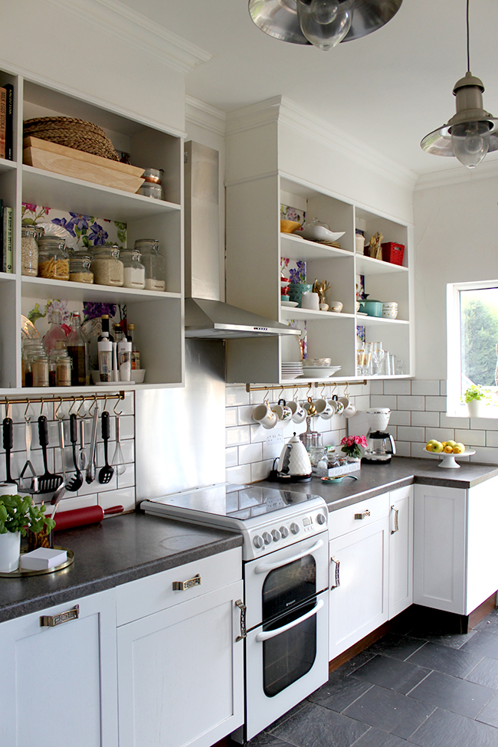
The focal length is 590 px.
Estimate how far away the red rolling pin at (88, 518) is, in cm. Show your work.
Endpoints: (55, 522), (124, 508)
Actual span ≈ 27.3 cm
Span in pixels = √((124 − 55)² + (522 − 508)²) = 70 px
Distance = focal length × actual span ÷ span in pixels = 590 × 27.3 ÷ 70 = 230.1 cm
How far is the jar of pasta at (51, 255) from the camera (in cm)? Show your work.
Endpoints: (53, 235), (53, 279)
Actual span ≈ 15.4 cm
Span in pixels = 279 − 235 = 44 px
Distance = focal length × actual span ÷ span in pixels = 590 × 15.4 ÷ 44 = 206.5 cm
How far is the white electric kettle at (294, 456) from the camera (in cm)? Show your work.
Endpoints: (294, 432), (294, 480)
Actual span ≈ 26.2 cm
Span in pixels = 480 − 432 = 48 px
Distance = focal length × actual span ÷ span in pixels = 590 × 26.2 ÷ 48 = 322.0 cm
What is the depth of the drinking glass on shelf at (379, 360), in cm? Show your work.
Endpoints: (378, 341), (378, 375)
Actual span ≈ 22.7 cm
Span in pixels = 375 − 341 = 34 px
Distance = focal length × actual span ÷ span in pixels = 590 × 22.7 ÷ 34 = 393.9 cm
